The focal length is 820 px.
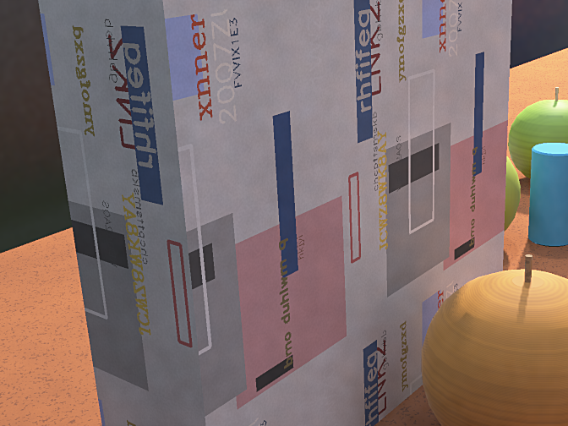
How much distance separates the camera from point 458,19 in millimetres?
338

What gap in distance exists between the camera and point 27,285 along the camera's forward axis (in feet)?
1.66

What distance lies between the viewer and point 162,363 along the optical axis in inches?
10.42

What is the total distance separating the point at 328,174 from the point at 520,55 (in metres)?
1.21

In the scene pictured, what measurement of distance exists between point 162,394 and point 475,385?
0.11 meters

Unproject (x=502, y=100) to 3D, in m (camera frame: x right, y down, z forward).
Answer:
(0.103, -0.053, 0.383)

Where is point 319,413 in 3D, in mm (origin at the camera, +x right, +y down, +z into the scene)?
(14, 76, 309)

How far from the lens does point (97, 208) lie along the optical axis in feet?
0.86

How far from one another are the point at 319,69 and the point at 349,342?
0.11 metres

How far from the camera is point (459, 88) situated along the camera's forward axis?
1.145ft

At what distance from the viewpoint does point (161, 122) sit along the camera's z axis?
0.23 meters

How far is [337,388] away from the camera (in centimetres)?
31.5

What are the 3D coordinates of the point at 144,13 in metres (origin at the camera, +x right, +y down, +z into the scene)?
(-0.038, -0.054, 0.223)

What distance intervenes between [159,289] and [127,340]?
0.03 metres

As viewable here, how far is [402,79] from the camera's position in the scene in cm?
31.3

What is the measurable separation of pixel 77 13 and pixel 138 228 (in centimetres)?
6.6

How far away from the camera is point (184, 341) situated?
0.25 meters

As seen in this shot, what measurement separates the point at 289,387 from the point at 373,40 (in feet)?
0.42
